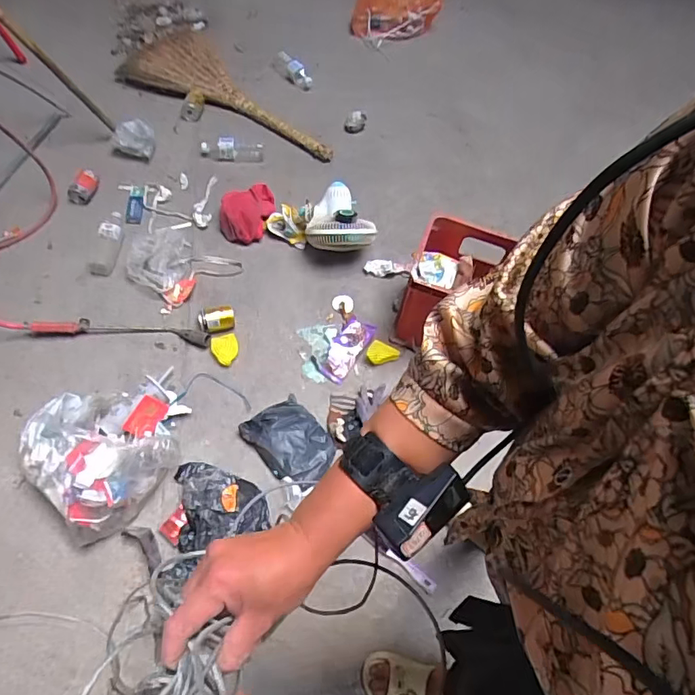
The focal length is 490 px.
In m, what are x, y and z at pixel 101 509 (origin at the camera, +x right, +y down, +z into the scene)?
(-0.495, 0.327, 0.988)

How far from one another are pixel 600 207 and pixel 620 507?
15.6cm

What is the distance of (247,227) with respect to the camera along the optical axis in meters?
1.467

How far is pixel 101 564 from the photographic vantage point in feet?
3.389

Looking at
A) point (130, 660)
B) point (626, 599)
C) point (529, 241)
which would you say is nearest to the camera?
point (626, 599)

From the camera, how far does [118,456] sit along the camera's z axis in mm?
1028

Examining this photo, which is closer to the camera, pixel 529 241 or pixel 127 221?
pixel 529 241

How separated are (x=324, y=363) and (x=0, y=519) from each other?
31.47 inches

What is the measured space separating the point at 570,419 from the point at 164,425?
107.8 centimetres

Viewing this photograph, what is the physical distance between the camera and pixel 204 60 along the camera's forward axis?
1673mm

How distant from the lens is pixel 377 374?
1.325m

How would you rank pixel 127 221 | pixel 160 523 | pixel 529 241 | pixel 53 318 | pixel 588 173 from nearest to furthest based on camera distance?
pixel 529 241, pixel 160 523, pixel 53 318, pixel 127 221, pixel 588 173

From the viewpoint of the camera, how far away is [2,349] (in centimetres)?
119.1

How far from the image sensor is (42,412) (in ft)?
3.407

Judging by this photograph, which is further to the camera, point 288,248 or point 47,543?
point 288,248

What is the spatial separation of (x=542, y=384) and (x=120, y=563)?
103.3 cm

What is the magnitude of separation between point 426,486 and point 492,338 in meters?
0.117

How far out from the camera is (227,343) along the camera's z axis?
1296mm

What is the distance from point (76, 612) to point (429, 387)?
1.007 meters

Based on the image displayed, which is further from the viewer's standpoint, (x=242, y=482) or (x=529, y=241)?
(x=242, y=482)

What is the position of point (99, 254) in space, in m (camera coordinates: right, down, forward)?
(-0.673, -0.253, 1.333)

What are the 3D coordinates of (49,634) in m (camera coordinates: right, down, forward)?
(-0.589, 0.568, 0.970)

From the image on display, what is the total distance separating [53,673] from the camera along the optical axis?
37.44 inches
